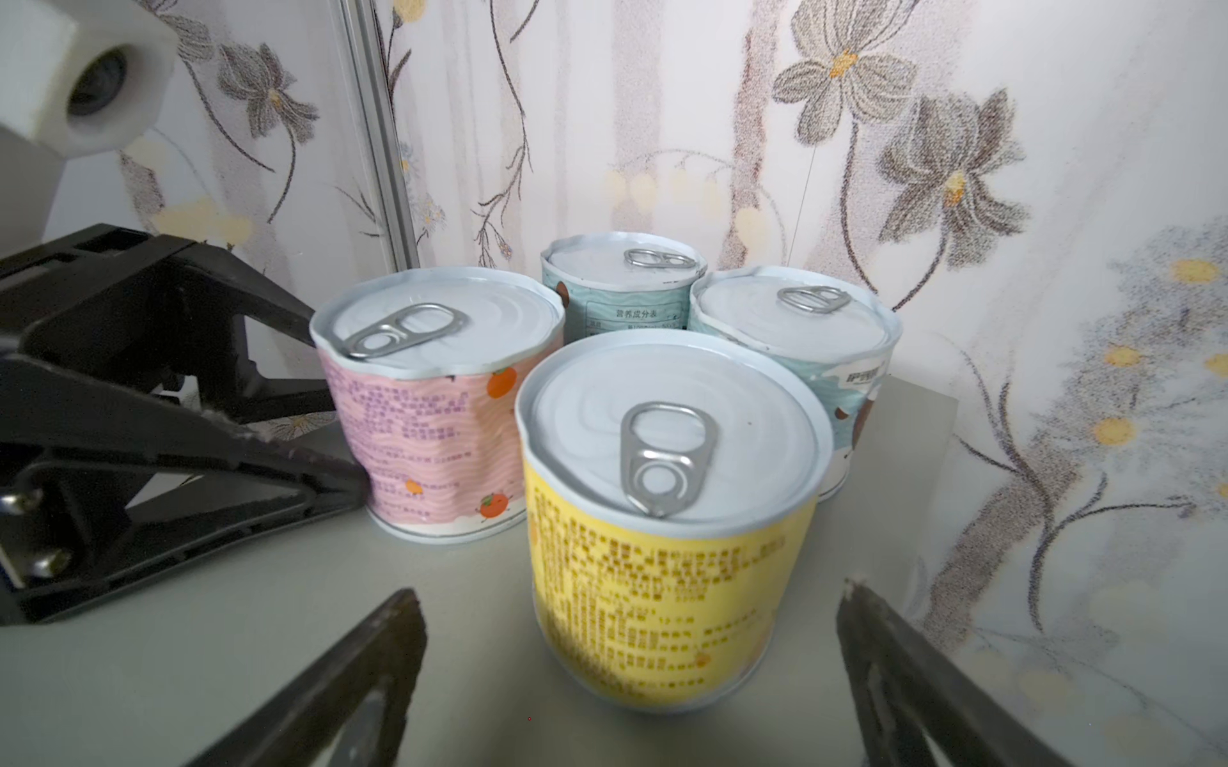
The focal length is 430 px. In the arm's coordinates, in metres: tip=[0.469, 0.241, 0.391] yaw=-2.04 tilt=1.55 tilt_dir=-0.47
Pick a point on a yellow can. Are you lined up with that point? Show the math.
Yellow can: at (675, 438)
Spot straight below the gripper: (625, 615)
Offset right in the picture ≈ 0.009 m
Offset up in the picture ≈ 0.022 m
Picture right, in the arm's axes = (cos(yaw), sin(yaw)) = (cos(-2.04), sin(-2.04)) = (-0.452, -0.892)
Picture up, in the arm's axes = (-sin(yaw), cos(yaw)) = (0.892, -0.452)
Move = offset right * picture right + offset up * picture up = 0.009 * (-0.452, -0.892) + 0.022 * (0.892, -0.452) = (0.016, -0.018) m
Target = tip + move = (0.469, 0.241) + (0.016, -0.018) = (0.485, 0.223) m
Length of the move = sqrt(0.016^2 + (-0.018)^2) = 0.024 m
Lined up (within 0.02 m)? 0.024 >= 0.02, so no
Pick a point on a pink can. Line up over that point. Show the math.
Pink can: at (432, 342)
Spot straight below the gripper: (625, 615)
Offset right in the picture ≈ -0.058 m
Offset up in the picture ≈ 0.054 m
Picture right, in the arm's axes = (cos(yaw), sin(yaw)) = (cos(-2.04), sin(-2.04)) = (-0.452, -0.892)
Picture up, in the arm's axes = (-sin(yaw), cos(yaw)) = (0.892, -0.452)
Move = offset right * picture right + offset up * picture up = -0.058 * (-0.452, -0.892) + 0.054 * (0.892, -0.452) = (0.074, 0.027) m
Target = tip + move = (0.469, 0.241) + (0.074, 0.027) = (0.543, 0.268) m
Length of the move = sqrt(0.074^2 + 0.027^2) = 0.079 m
Lined up already (within 0.02 m)? 0.079 >= 0.02, so no
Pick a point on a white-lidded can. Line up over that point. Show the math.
White-lidded can: at (795, 315)
Spot straight below the gripper: (625, 615)
Offset right in the picture ≈ 0.060 m
Offset up in the picture ≈ 0.089 m
Picture right, in the arm's axes = (cos(yaw), sin(yaw)) = (cos(-2.04), sin(-2.04)) = (-0.452, -0.892)
Picture up, in the arm's axes = (-sin(yaw), cos(yaw)) = (0.892, -0.452)
Move = offset right * picture right + offset up * picture up = 0.060 * (-0.452, -0.892) + 0.089 * (0.892, -0.452) = (0.052, -0.094) m
Target = tip + move = (0.469, 0.241) + (0.052, -0.094) = (0.521, 0.147) m
Length of the move = sqrt(0.052^2 + (-0.094)^2) = 0.107 m
Lined up already (within 0.02 m)? 0.107 >= 0.02, so no
